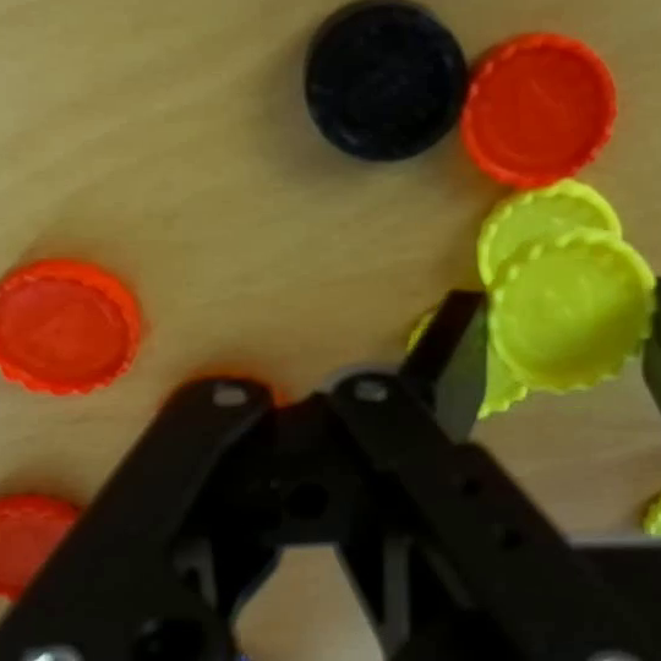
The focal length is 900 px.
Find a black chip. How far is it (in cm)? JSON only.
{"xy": [383, 59], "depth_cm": 17.2}
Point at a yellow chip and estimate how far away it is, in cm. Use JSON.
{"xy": [558, 209], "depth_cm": 19.8}
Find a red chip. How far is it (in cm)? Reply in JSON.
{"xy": [14, 530], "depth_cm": 22.0}
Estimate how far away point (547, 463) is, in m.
0.244
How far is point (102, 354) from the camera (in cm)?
19.8
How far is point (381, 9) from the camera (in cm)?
16.7
